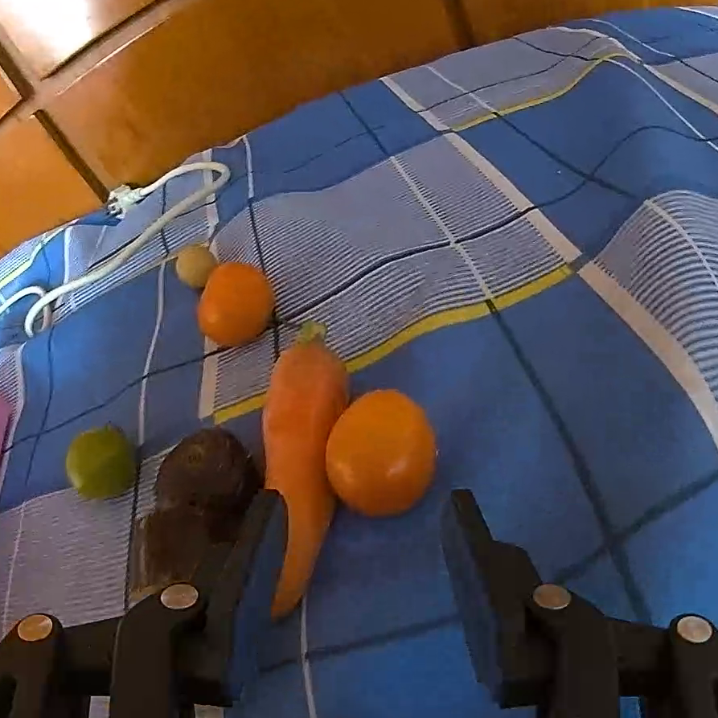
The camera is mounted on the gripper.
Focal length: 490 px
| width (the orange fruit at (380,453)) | 3.3 centimeters. |
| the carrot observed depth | 16.5 centimeters. |
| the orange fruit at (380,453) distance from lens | 13.9 centimeters. |
